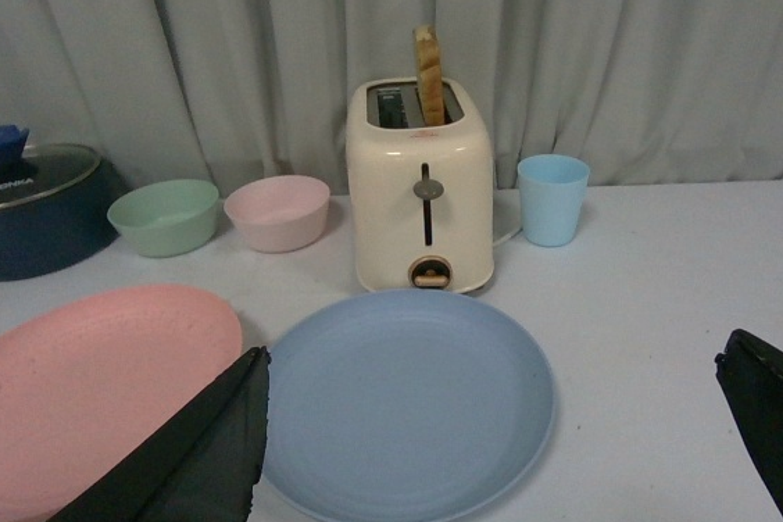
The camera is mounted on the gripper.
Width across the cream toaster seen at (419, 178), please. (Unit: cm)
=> 13
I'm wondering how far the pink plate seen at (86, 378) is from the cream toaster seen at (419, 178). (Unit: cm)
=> 32
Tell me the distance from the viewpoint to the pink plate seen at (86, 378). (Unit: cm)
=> 46
